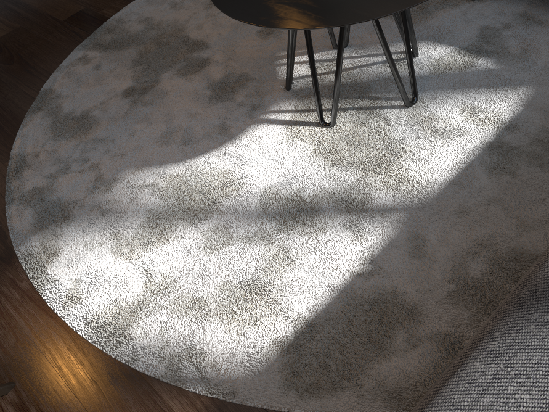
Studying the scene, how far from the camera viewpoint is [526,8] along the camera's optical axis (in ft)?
6.99

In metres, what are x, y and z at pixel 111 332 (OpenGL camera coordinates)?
(-0.44, -0.34, -1.48)

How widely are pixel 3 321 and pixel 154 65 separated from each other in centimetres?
130

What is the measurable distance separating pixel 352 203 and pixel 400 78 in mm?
482

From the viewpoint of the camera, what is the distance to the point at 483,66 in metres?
1.94

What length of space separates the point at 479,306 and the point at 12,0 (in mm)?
3211

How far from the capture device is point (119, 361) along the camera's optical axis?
143 centimetres

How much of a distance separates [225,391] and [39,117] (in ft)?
5.21

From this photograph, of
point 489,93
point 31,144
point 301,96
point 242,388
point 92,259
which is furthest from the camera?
point 31,144

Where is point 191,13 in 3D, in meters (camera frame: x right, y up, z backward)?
(-0.40, 0.92, -2.70)

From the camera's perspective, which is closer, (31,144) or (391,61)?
(391,61)

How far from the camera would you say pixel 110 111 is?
225cm

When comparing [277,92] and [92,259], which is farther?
[277,92]

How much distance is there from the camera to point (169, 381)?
1.35m

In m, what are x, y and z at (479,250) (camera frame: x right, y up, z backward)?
(0.54, -0.12, -1.41)

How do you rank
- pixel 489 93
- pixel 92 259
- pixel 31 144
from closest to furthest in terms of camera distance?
pixel 92 259 → pixel 489 93 → pixel 31 144

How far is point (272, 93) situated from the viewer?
2.10 m

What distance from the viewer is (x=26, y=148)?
2.20 metres

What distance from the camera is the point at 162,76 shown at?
2.36 m

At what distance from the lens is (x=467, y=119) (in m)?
1.77

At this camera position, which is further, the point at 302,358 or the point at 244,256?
the point at 244,256

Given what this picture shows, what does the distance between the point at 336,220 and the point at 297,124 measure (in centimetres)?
49

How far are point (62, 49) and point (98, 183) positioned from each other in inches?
44.9
